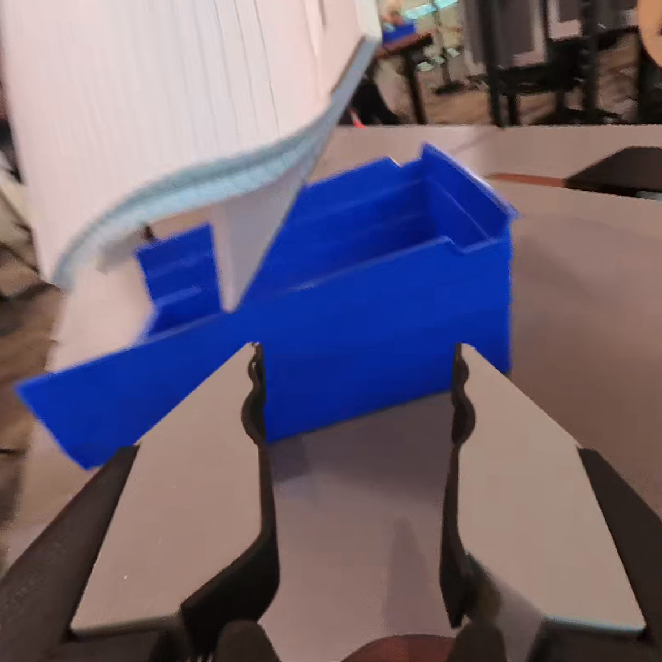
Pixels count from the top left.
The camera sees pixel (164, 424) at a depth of 9.8cm.
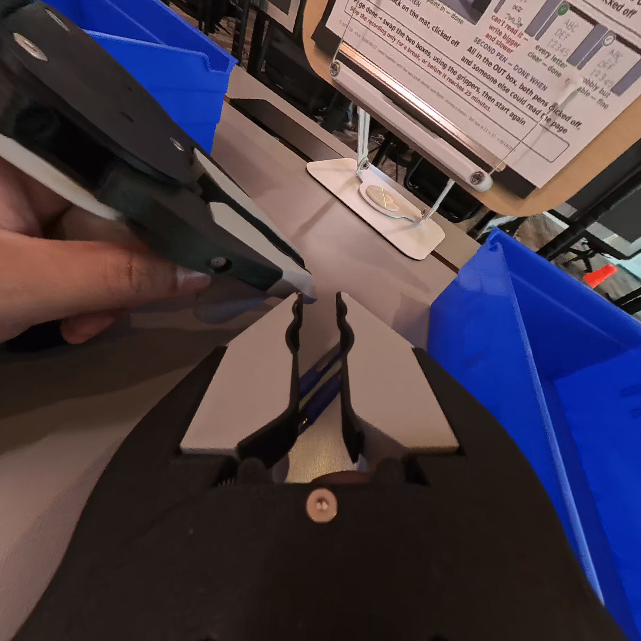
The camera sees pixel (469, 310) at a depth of 22.7cm.
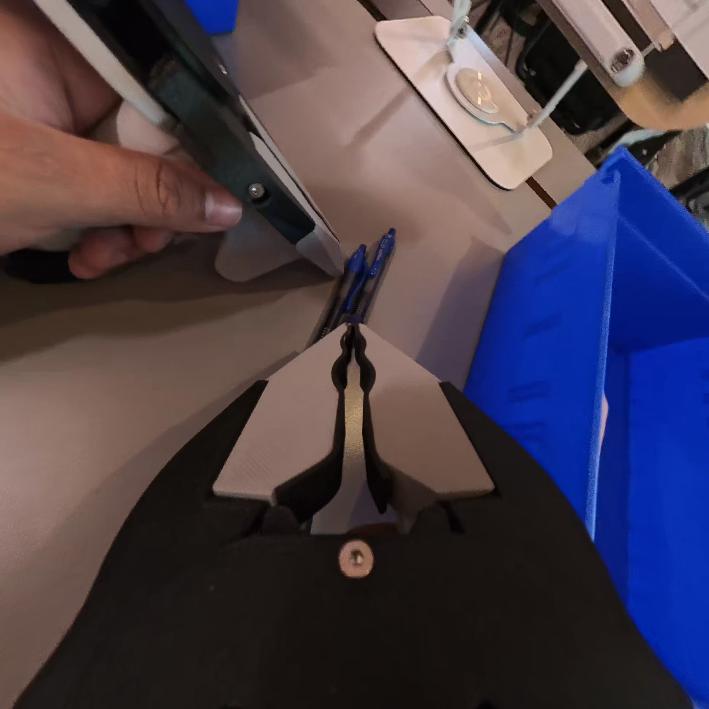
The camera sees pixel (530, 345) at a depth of 17.6cm.
